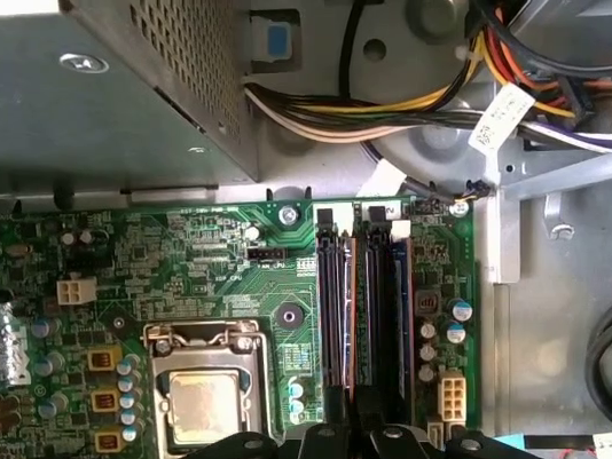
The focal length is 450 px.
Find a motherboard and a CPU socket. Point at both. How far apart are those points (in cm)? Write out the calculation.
Motherboard: at (123, 338), depth ≈ 19.9 cm
CPU socket: at (209, 363), depth ≈ 19.5 cm
Difference in the image plane ≈ 4.0 cm
Depth difference = 19.9 - 19.5 = 0.4 cm
Distance = √(difference in the image plane² + depth difference²) = √(4.0² + 0.4²) = 4.0 cm
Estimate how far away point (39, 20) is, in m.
0.052
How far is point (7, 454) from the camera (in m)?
0.205
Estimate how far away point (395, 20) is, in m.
0.196
